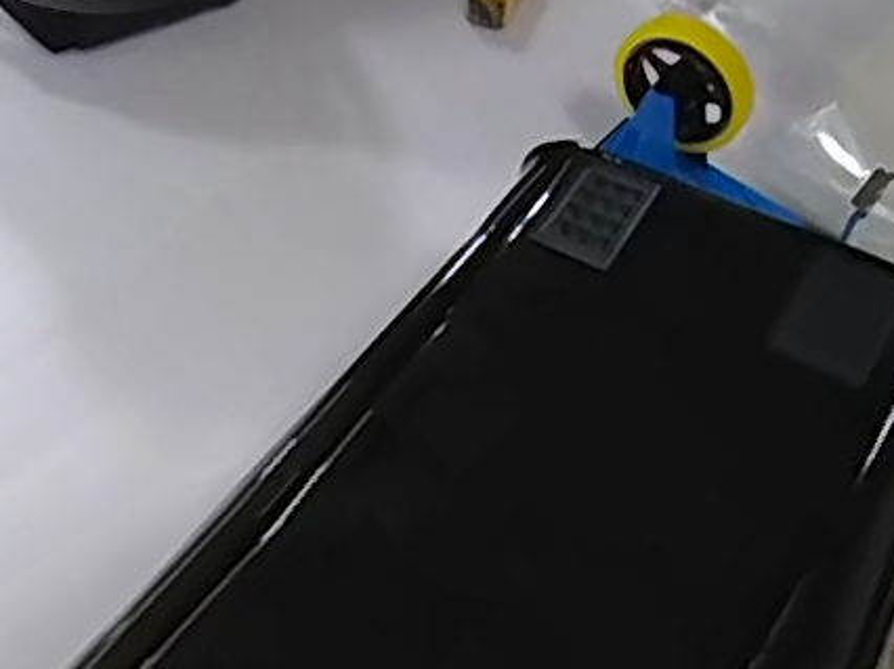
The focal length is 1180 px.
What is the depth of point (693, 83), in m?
0.75
